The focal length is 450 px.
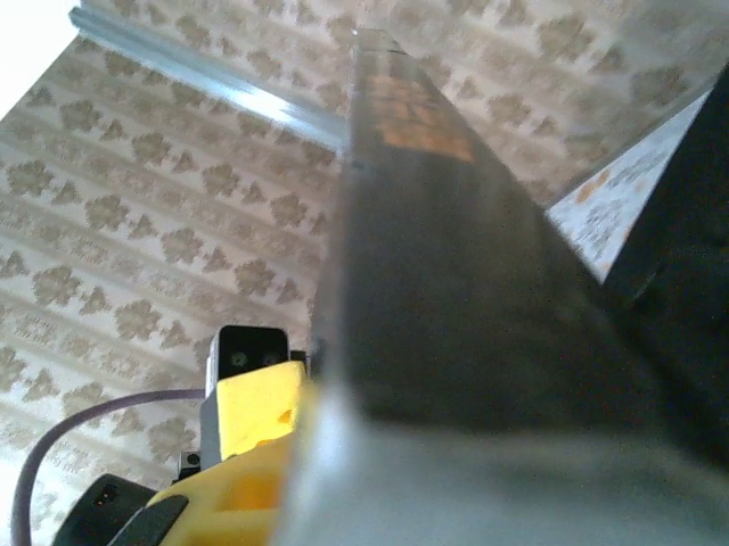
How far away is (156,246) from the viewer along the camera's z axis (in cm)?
74.6

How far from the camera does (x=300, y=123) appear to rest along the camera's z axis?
85.0cm

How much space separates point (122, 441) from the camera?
0.66 m

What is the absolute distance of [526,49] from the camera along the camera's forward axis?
0.58 m

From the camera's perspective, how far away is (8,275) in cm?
68.4

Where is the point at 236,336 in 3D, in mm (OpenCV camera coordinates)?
(-77, 37, 259)

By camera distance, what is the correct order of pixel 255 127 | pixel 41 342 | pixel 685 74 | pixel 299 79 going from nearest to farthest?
pixel 685 74, pixel 41 342, pixel 299 79, pixel 255 127

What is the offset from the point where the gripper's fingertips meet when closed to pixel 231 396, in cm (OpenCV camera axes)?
(-5.2, 1.0, 7.1)

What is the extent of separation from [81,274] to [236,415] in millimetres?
689

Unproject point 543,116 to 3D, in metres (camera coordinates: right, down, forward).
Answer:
(0.266, -0.236, 0.669)

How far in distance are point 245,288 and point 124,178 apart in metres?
0.29

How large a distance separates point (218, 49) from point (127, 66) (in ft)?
0.62

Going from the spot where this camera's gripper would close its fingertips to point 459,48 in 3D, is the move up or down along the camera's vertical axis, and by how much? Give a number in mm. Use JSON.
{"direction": "up", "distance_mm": 351}

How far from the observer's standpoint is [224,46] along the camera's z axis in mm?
778

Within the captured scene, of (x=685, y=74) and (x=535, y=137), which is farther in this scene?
(x=535, y=137)

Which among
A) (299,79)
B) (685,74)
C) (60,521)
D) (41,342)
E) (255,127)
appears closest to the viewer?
(685,74)

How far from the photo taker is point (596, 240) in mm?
589

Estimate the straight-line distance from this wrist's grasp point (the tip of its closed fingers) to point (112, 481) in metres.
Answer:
0.23

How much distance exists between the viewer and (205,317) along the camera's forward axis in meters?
0.73

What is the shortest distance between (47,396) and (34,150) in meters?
0.41

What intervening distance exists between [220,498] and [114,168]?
0.85 meters

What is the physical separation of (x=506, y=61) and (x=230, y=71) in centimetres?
51.0

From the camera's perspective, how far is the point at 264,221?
79.9cm

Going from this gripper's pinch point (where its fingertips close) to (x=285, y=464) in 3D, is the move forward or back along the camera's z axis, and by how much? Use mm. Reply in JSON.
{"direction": "back", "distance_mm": 21}

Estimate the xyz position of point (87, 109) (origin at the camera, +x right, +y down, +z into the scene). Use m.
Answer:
(-0.503, -0.292, 0.788)

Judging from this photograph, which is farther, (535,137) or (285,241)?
(285,241)

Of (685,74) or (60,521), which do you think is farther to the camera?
(60,521)
